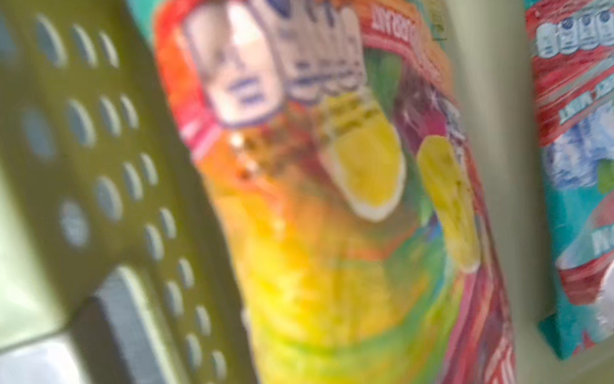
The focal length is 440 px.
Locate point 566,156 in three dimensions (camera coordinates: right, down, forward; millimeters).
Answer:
(102, -13, 154)

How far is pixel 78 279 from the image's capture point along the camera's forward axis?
0.280 ft

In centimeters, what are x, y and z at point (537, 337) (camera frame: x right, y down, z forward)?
(10.8, 6.5, 18.9)

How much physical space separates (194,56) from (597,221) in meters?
0.171

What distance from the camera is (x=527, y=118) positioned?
166mm

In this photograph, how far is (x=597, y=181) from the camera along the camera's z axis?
6.15 inches

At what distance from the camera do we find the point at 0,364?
7.9 cm

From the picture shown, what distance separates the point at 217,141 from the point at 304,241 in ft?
0.045

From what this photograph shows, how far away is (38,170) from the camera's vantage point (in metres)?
0.082

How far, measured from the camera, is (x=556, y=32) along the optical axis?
146 mm

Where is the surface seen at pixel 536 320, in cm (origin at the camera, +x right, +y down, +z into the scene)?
(10.7, 5.7, 18.7)

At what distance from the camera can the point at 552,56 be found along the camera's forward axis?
5.80 inches

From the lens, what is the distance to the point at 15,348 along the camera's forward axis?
78mm

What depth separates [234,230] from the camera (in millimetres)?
54
